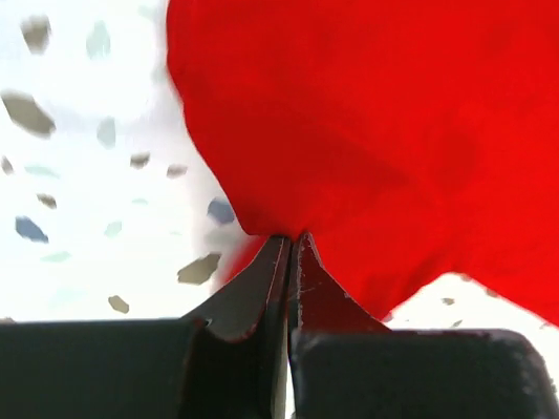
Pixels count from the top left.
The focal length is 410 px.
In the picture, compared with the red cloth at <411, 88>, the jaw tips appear lower.
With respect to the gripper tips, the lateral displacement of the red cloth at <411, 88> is 5.6 centimetres to the right.
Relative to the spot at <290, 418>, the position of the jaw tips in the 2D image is higher.
